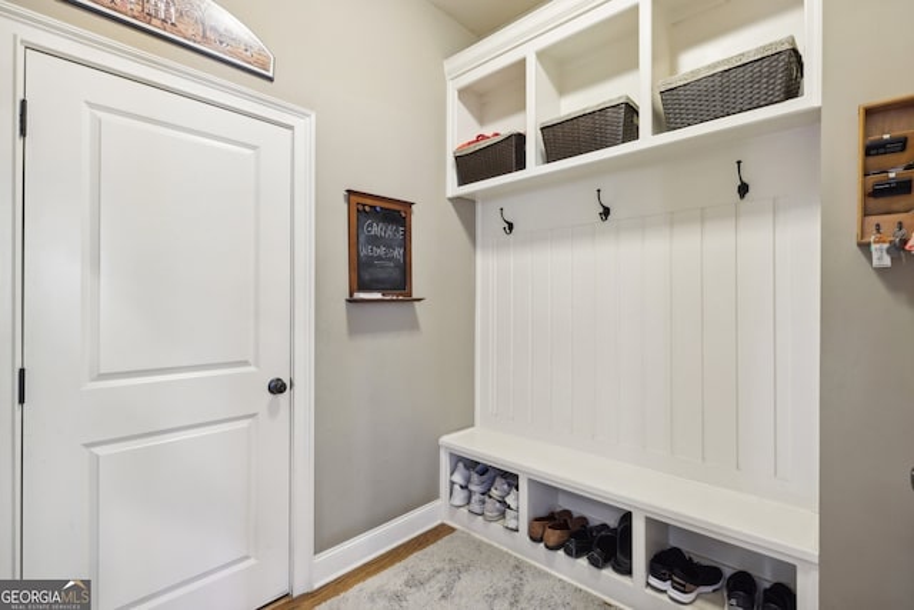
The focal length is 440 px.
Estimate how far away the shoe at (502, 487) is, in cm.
228.9
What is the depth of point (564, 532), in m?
2.01
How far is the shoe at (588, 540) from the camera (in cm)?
196.7
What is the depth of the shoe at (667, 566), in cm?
174.4
